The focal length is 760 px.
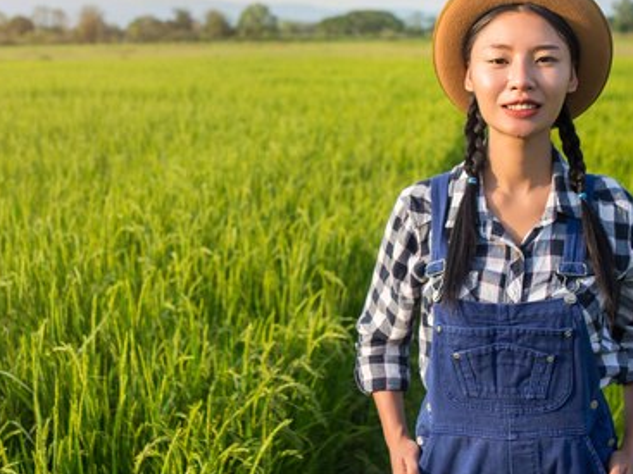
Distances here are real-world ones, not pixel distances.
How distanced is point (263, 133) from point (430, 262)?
6.01 metres

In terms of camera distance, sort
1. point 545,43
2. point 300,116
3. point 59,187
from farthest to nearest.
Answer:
point 300,116
point 59,187
point 545,43

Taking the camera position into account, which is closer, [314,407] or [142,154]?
[314,407]

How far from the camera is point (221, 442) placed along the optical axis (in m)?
1.73

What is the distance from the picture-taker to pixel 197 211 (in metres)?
3.60

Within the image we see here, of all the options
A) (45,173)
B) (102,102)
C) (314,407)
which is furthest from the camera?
(102,102)

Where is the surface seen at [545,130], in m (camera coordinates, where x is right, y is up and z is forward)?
(0.37, 0.17, 1.22)

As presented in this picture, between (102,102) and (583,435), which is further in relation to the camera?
(102,102)

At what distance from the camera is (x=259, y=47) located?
45.3 metres

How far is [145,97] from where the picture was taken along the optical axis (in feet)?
41.4

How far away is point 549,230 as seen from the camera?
4.08 feet

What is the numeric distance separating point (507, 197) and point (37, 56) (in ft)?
120

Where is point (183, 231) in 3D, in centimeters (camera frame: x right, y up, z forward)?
(-54, 2, 308)

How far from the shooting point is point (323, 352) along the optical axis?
7.98 ft

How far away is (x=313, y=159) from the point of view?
5527 mm

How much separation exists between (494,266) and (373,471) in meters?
1.14

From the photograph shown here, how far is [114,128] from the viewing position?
312 inches

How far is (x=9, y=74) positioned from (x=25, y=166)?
15085mm

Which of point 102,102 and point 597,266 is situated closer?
point 597,266

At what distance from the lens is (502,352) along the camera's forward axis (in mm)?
1179

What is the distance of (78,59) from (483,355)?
104 feet

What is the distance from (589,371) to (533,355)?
96 mm

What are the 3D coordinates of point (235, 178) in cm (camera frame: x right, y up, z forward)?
(-47, 34, 445)
